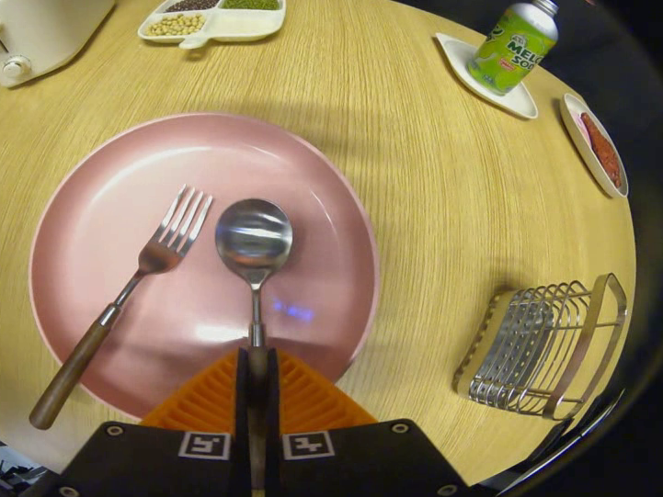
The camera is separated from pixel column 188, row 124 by 15.7cm.
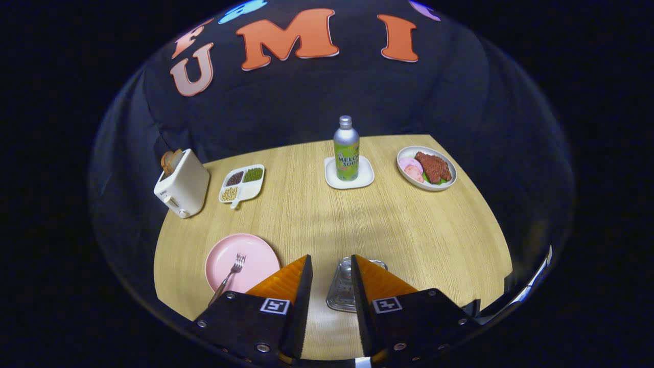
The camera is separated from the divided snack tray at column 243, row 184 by 48.3cm.
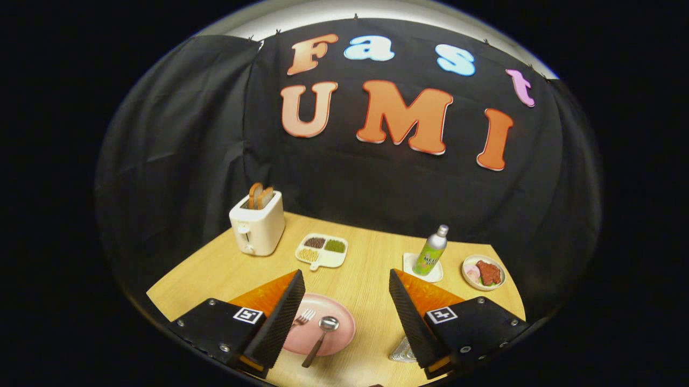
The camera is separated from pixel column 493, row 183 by 57.0cm.
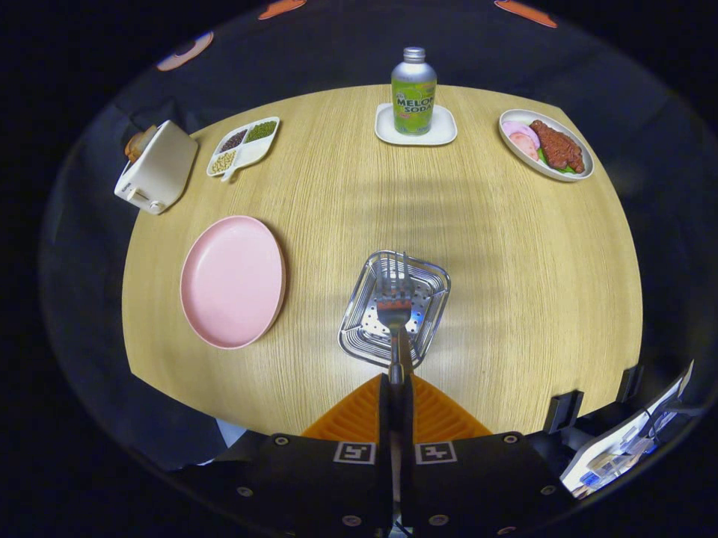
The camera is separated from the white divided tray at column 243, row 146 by 39.8cm.
